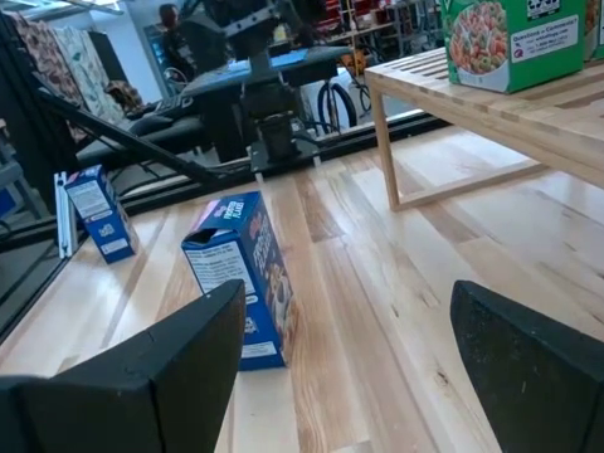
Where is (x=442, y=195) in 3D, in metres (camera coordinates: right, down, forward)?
(0.176, -0.039, 0.507)

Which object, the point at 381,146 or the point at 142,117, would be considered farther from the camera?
the point at 142,117

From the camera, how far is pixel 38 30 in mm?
2929

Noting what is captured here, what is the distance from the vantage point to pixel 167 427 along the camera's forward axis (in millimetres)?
63

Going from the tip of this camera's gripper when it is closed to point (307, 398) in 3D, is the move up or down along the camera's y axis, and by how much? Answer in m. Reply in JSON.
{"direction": "down", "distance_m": 0.104}

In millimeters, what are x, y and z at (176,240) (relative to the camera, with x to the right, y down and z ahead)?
(-181, 21, 595)

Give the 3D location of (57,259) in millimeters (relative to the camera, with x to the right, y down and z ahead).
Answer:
(-394, 54, 662)

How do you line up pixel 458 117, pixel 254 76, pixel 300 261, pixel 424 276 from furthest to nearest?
pixel 254 76
pixel 300 261
pixel 424 276
pixel 458 117

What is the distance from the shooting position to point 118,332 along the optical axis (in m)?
0.429

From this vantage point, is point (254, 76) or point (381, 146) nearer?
point (381, 146)

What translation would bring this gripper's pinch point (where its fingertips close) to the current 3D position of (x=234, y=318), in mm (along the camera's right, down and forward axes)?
(-29, 2, -15)

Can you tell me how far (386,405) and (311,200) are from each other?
1.207 feet

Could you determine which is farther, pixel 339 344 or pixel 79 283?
pixel 79 283

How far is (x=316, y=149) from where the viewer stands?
745 mm

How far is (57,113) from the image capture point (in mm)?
681

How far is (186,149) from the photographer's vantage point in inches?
42.13

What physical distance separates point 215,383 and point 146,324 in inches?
15.15

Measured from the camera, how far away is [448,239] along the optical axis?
42.1 centimetres

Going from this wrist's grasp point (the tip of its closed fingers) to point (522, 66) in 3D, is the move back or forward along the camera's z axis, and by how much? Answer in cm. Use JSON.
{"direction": "forward", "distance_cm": 9.8}

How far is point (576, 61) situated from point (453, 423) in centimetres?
21.7

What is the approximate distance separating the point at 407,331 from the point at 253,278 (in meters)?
0.133

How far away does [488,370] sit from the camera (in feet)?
0.280

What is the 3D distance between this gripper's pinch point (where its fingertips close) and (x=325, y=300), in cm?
28.4

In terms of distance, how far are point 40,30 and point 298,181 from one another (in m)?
3.232

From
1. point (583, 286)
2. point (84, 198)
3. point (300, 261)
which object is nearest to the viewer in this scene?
point (583, 286)

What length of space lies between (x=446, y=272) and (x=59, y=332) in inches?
16.65

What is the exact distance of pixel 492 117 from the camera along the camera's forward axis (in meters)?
0.204
